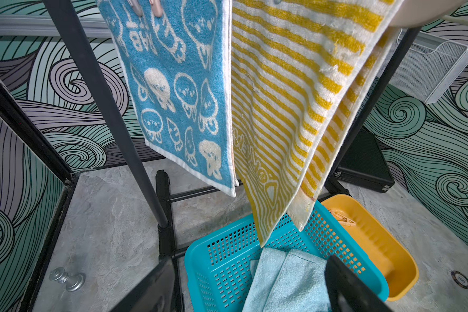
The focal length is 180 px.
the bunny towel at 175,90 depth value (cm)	26.5
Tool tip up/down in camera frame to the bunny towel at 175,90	up
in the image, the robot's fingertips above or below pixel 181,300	above
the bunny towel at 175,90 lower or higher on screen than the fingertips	higher
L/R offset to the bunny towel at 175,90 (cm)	11.1 to the left
